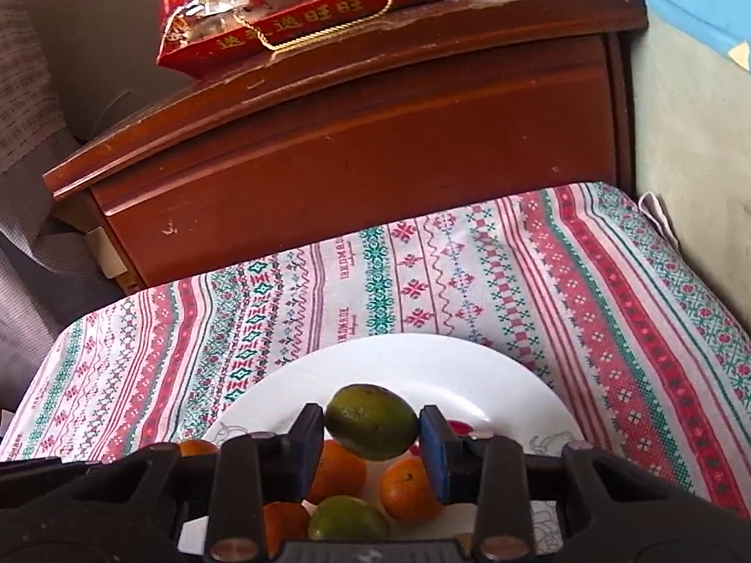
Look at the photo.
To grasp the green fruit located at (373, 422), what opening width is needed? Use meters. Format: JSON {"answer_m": 0.028}
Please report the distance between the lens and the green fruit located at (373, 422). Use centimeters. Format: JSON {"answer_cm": 13.3}
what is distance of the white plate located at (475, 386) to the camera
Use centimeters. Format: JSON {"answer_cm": 22.4}
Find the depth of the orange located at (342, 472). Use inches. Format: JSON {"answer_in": 7.5}
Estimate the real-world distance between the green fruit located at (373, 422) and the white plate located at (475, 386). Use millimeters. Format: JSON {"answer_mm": 104}
